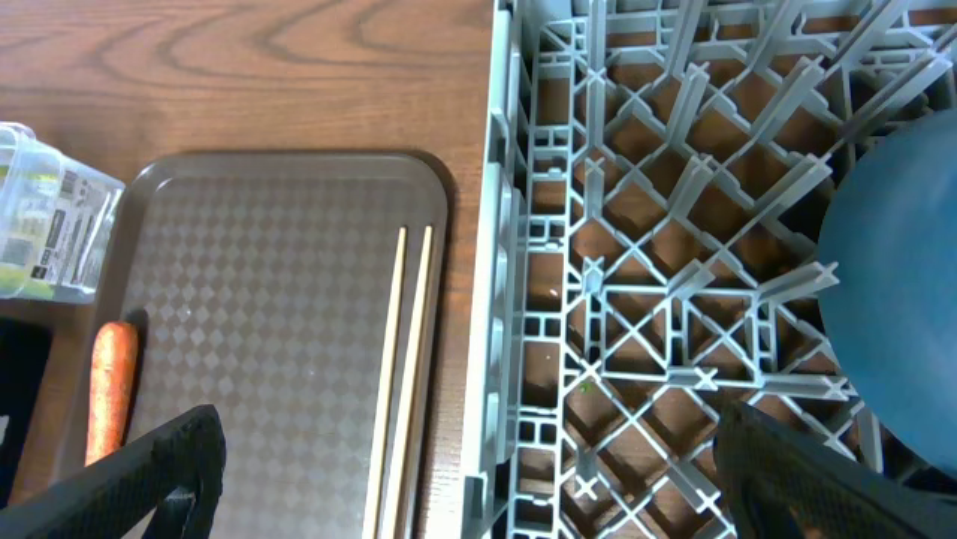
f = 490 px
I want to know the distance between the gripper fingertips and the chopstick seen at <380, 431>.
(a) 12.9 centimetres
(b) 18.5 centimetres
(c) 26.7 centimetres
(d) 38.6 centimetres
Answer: c
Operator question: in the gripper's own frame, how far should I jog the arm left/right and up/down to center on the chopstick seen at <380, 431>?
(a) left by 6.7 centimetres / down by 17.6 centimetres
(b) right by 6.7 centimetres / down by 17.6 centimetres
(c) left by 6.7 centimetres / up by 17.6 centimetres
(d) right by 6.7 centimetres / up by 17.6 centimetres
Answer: a
